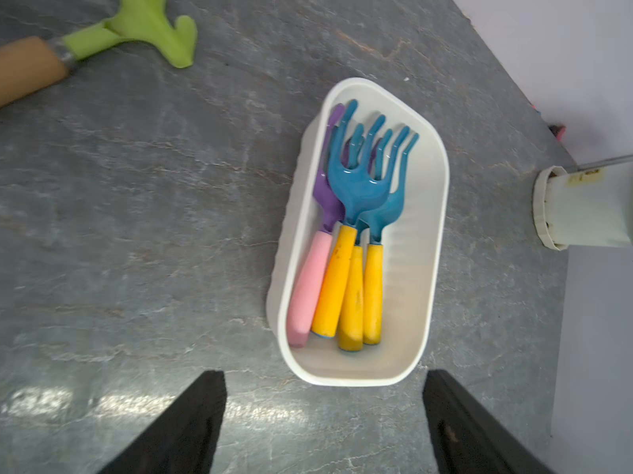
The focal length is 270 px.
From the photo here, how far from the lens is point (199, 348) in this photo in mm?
225

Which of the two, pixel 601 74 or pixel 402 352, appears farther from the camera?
pixel 601 74

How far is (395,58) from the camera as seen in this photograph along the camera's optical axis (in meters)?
0.342

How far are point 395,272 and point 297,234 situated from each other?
0.158 meters

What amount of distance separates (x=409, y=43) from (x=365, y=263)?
289 millimetres

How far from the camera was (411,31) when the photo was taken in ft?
1.172

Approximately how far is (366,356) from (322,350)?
0.155 ft

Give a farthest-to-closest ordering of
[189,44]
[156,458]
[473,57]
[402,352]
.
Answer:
[473,57] → [402,352] → [189,44] → [156,458]

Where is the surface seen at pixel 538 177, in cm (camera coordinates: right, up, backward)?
(44.7, 11.4, -53.0)

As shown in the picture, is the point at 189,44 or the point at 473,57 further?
the point at 473,57

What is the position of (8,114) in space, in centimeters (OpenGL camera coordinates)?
(-19.8, 7.4, -17.3)

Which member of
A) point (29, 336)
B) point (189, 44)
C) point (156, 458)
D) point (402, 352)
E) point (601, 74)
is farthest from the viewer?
point (601, 74)

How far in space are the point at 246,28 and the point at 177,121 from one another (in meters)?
0.110

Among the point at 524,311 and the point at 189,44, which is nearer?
the point at 189,44

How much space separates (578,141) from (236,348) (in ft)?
2.766

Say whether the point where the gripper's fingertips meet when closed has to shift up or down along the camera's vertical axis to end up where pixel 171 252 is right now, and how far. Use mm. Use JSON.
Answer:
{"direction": "up", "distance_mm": 37}

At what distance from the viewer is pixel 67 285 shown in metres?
0.185

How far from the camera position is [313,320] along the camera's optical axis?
250mm

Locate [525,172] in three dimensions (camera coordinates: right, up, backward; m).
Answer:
(0.406, 0.118, -0.510)

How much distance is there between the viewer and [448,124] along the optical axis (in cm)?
39.4

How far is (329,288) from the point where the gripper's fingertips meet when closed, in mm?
155

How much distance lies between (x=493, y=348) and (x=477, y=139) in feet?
1.067

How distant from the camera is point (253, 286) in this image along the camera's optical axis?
24.7cm

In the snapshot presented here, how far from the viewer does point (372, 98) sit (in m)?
0.244

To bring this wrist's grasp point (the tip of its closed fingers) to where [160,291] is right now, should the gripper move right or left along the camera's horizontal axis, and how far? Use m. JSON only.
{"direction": "left", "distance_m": 0.124}

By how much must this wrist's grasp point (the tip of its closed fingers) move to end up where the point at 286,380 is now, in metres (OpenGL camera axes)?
(-0.030, -0.082, -0.167)

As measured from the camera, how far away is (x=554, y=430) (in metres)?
0.572
